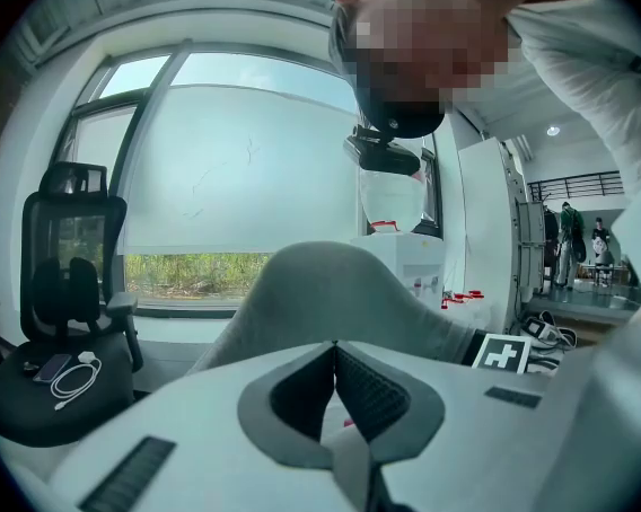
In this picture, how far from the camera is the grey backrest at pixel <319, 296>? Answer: 31.6 centimeters
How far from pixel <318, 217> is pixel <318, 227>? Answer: 6.9 centimeters
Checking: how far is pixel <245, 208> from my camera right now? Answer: 96.0 centimeters
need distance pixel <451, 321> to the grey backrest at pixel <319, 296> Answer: 27.4 centimeters
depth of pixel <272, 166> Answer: 99.8 centimeters
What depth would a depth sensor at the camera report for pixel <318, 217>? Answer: 111.1 centimeters
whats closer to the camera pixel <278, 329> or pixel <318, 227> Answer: pixel <278, 329>
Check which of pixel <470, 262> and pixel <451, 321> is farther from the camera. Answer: pixel <470, 262>
